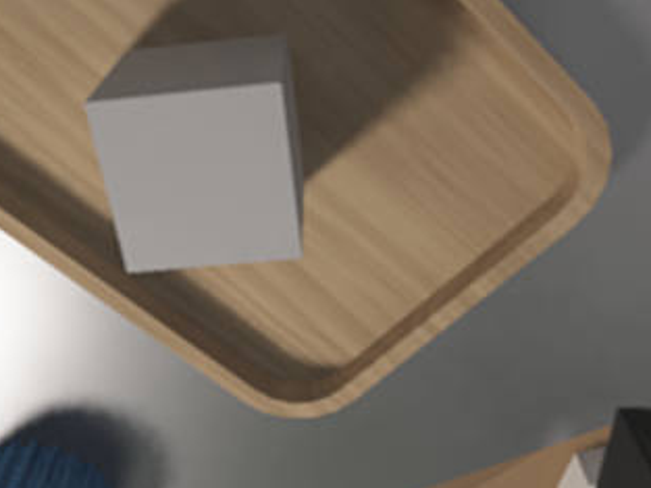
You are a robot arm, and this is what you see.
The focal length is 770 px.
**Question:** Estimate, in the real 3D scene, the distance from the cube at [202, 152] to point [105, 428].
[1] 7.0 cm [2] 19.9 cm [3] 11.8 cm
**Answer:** [3] 11.8 cm

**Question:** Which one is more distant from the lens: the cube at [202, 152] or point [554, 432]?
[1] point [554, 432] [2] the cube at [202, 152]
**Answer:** [1] point [554, 432]

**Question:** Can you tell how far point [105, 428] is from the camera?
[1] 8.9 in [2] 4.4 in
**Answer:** [1] 8.9 in

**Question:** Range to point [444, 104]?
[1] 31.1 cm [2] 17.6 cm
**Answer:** [2] 17.6 cm

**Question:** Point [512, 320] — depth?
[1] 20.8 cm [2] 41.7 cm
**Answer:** [1] 20.8 cm

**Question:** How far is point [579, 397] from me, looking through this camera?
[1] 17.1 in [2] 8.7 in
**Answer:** [2] 8.7 in

